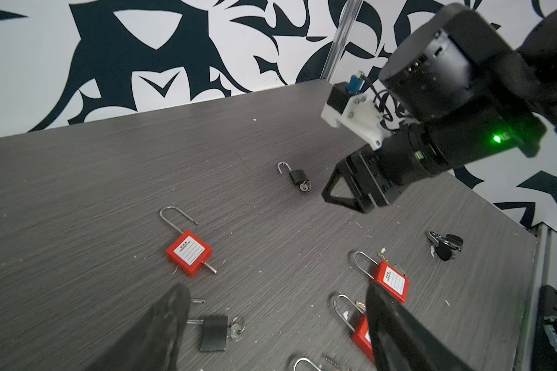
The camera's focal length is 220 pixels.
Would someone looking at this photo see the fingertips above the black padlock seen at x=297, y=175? no
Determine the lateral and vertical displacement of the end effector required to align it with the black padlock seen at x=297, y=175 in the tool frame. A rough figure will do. right: 0.05 meters / down: 0.12 meters
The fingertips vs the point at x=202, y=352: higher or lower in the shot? higher
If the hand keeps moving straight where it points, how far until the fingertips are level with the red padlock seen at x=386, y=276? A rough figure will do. roughly 0.17 meters
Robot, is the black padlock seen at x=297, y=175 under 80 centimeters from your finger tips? yes
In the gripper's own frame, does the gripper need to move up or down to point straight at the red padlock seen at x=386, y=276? down
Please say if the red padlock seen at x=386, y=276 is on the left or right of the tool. right
